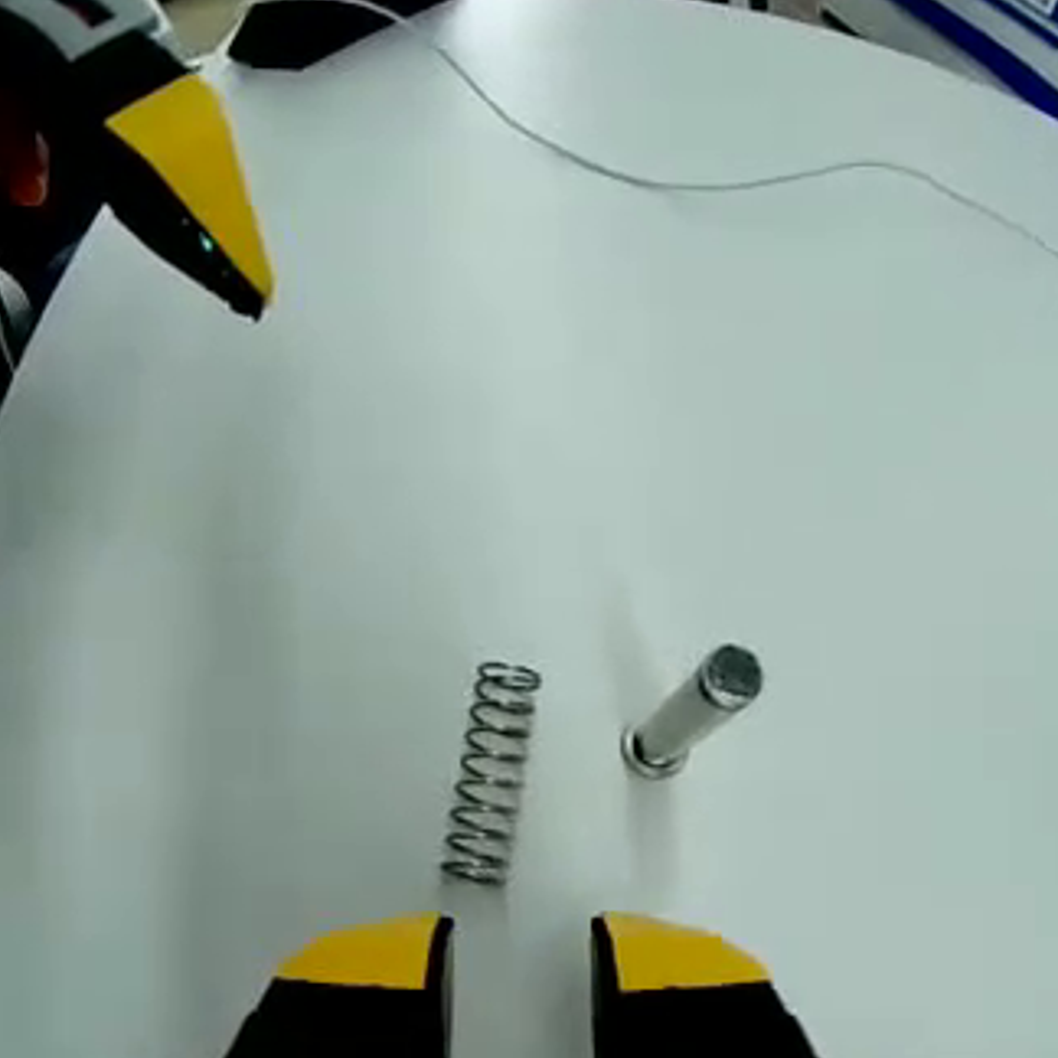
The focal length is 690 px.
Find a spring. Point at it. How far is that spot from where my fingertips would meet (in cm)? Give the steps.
Where the fingertips would meet: at (545, 911), depth ≈ 12.5 cm
Spring: at (501, 700), depth ≈ 16.4 cm
Forward = object depth - fingertip depth = 16.4 - 12.5 = 3.9 cm
Right of the fingertips ≈ -1.0 cm
Down from the fingertips ≈ -3.7 cm
Total distance = sqrt(forward^2 + right^2 + down^2) = sqrt(3.9^2 + (-1.0)^2 + (-3.7)^2) = 5.5 cm
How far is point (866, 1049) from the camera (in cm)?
13.4
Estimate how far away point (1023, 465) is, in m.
0.22
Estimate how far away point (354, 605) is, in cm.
17.9
